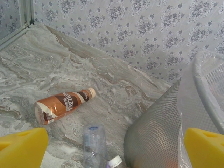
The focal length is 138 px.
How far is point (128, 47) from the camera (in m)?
0.56
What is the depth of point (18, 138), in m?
0.07
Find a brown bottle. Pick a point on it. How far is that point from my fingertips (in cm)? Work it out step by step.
Where the fingertips would meet: pixel (115, 135), depth ≈ 9.3 cm
Brown bottle: pixel (63, 104), depth ≈ 32.3 cm
Forward = object depth − fingertip depth = 32.3 − 9.3 = 23.0 cm
Right of the fingertips ≈ -12.0 cm
Down from the fingertips ≈ 1.4 cm
Straight-line distance = √(forward² + right² + down²) = √(23.0² + (-12.0)² + 1.4²) = 26.0 cm
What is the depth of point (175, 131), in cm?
22.4
